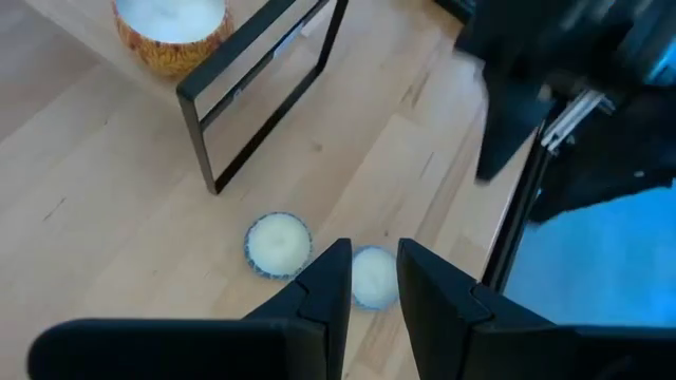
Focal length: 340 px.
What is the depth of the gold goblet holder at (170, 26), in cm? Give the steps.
Physical size ≈ 5.3 cm
Edge pixels: (121, 40), (224, 40)
Apparent size = 224 - 121 = 103 px
Depth = focal length · physical size / apparent size = 340 · 5.3 / 103 = 17.5 cm
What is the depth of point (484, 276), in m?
0.402
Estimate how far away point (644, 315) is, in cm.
148.9
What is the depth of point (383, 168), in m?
0.400
